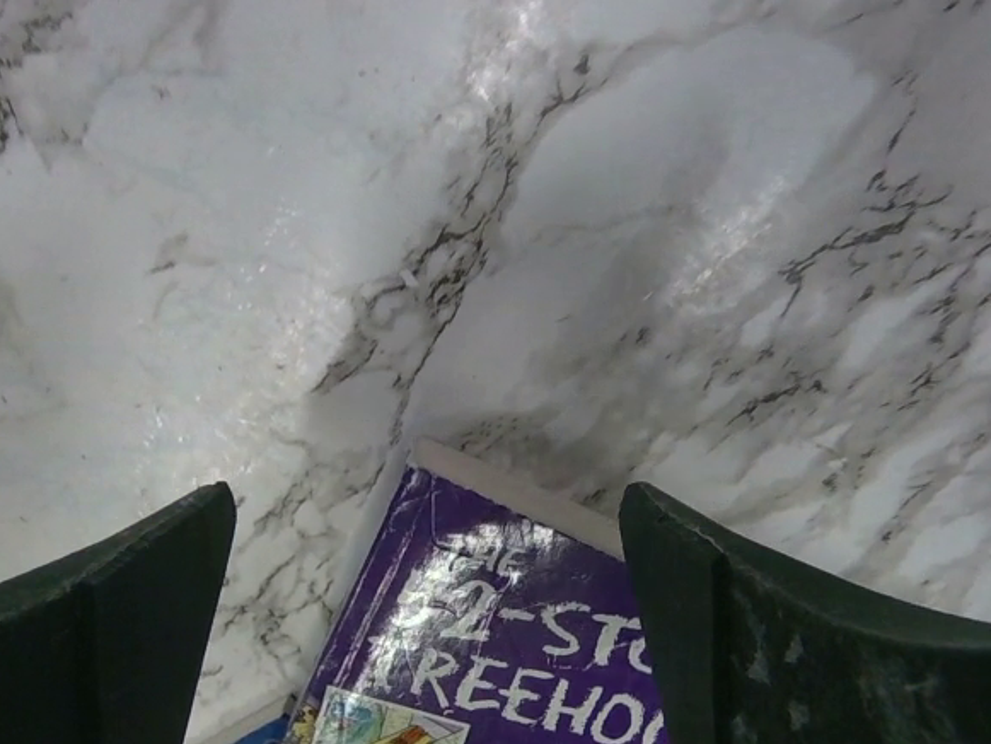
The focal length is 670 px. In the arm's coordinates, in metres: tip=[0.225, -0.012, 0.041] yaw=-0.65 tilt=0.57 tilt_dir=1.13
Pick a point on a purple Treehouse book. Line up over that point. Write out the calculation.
Purple Treehouse book: pixel (481, 690)
Where the gripper would land: (429, 488)
Gap right in the image: about 0.012 m
Gap up in the image: about -0.054 m
Image right, in the arm's axes = (cos(yaw), sin(yaw)) = (cos(-0.65), sin(-0.65)) = (0.796, -0.605)
Image up, in the arm's axes = (-sin(yaw), cos(yaw)) = (0.605, 0.796)
Move = gap right * image right + gap up * image up = 0.012 * (0.796, -0.605) + (-0.054) * (0.605, 0.796) = (-0.023, -0.050) m
Target = tip + move = (0.225, -0.012) + (-0.023, -0.050) = (0.202, -0.062) m
Length of the move = sqrt((-0.023)^2 + (-0.050)^2) = 0.055 m
Already lined up (within 0.02 m)? 0.055 >= 0.02, so no
